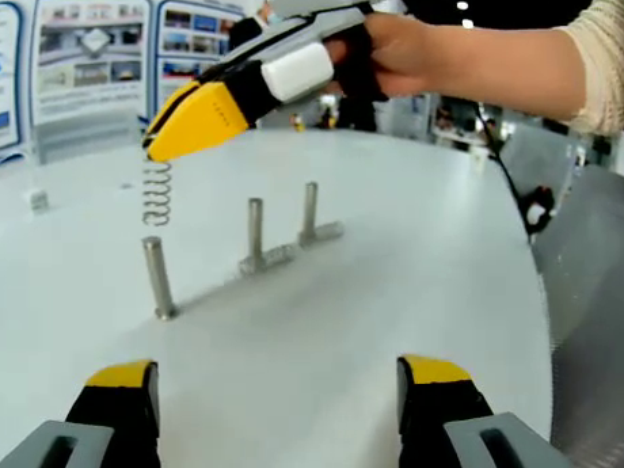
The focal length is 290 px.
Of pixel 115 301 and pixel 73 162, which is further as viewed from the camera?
pixel 73 162

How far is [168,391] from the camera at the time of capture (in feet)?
0.40

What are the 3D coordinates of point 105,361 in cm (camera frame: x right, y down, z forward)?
(-12.0, 7.8, 12.6)

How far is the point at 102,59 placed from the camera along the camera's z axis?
133.1cm

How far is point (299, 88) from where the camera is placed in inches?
4.78

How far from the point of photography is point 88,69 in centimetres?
128.4

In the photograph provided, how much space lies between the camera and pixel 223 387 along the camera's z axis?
5.23 inches

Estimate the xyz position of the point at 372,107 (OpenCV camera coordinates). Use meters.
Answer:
(0.543, -1.069, 2.273)

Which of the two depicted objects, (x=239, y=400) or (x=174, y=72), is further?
(x=174, y=72)

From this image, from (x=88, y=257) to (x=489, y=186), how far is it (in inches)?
33.38

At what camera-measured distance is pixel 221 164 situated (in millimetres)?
590

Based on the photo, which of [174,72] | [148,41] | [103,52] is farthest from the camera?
[174,72]

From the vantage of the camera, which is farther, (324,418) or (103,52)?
(103,52)

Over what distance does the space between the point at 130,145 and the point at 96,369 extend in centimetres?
101.9

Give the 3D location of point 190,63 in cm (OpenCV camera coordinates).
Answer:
(-97.2, -144.3, 194.8)

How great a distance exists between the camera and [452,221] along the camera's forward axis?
0.39 metres

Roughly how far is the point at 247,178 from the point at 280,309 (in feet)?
1.15

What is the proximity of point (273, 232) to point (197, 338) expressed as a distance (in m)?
0.17

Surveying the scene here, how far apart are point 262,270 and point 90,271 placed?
0.16 metres

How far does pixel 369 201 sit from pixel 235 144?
0.61 m

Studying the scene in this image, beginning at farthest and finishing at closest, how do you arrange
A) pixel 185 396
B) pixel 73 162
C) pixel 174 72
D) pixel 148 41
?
pixel 174 72 → pixel 148 41 → pixel 73 162 → pixel 185 396

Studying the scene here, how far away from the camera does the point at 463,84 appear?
179 millimetres

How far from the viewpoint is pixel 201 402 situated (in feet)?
0.40
